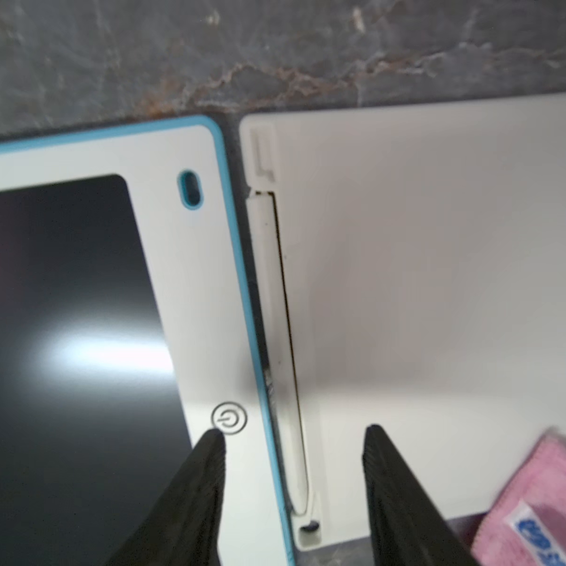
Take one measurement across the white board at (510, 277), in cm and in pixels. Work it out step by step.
Actual size: about 12.4 cm
Edge pixels: (496, 100), (525, 455)
Apparent size = sqrt((525 - 496)^2 + (455 - 100)^2) = 356 px
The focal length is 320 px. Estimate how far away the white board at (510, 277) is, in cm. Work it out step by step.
Distance from the camera = focal length * actual size / apparent size = 320 * 12.4 / 356 = 11.1 cm
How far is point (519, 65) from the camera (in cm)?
9.2
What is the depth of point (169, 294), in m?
0.099
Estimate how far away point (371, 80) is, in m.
0.090
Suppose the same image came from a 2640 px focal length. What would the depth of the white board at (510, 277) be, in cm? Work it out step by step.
Distance from the camera = focal length * actual size / apparent size = 2640 * 12.4 / 356 = 92.0 cm
